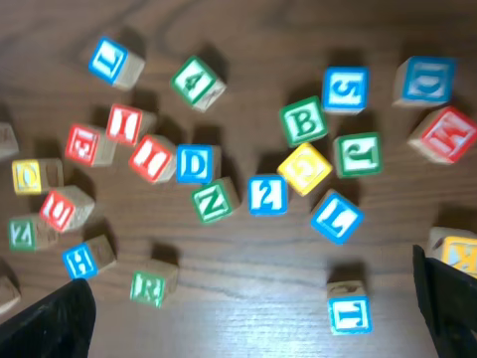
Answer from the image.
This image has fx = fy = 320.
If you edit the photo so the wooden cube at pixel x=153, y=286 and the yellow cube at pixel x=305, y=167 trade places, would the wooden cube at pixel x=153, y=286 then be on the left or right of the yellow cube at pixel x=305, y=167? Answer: right
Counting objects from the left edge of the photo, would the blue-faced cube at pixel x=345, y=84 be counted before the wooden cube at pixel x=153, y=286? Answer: no
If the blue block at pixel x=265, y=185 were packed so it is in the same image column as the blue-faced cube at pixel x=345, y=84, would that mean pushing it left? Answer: no
